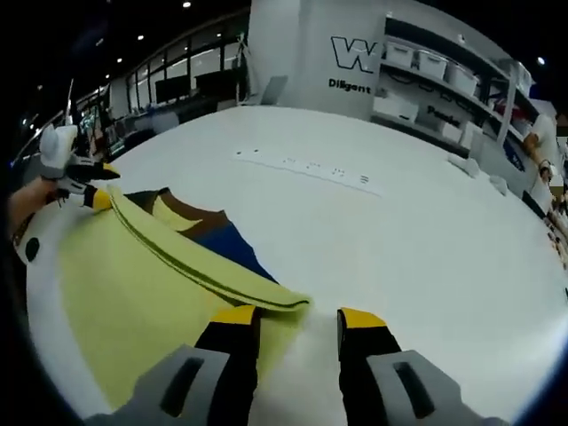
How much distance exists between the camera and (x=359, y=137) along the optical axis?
1.527ft

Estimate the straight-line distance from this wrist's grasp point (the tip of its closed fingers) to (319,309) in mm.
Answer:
12

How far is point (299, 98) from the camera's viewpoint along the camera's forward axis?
2.104 meters

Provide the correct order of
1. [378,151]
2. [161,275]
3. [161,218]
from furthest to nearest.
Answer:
[378,151] > [161,218] > [161,275]

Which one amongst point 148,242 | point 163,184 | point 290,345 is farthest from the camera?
point 163,184

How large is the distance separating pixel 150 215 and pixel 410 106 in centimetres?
221.2

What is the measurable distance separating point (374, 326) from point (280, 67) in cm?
247.0

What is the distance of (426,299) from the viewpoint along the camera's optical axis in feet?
0.427

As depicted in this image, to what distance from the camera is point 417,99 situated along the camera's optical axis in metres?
1.538

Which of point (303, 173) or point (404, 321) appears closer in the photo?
point (404, 321)

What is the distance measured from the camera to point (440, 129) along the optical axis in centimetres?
138.5

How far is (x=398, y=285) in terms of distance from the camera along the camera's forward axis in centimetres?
14.3

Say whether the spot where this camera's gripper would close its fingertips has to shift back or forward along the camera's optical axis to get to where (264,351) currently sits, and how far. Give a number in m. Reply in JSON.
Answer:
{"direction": "back", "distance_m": 0.026}

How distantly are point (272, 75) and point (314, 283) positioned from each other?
2432 millimetres

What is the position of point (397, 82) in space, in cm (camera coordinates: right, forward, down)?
(122.2, 151.1, -167.4)

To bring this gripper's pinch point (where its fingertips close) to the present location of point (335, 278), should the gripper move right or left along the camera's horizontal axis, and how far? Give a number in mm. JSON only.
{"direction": "right", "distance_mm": 23}

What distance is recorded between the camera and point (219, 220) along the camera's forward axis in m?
0.184

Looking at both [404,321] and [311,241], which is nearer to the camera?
[404,321]

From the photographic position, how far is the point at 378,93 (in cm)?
143.7

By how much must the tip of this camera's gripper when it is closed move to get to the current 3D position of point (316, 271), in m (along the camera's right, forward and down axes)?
(0.007, 0.027, -0.014)

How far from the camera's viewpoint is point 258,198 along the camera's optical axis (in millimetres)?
225

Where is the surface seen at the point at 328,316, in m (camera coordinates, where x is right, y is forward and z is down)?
(0.025, 0.125, 0.069)

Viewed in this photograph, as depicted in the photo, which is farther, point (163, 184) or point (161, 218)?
point (163, 184)

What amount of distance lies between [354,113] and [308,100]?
2.043 feet

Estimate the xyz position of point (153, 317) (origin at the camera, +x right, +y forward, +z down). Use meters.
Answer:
(-0.111, 0.102, 0.075)

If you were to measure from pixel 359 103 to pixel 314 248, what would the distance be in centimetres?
242.5

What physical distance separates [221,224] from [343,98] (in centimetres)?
244.4
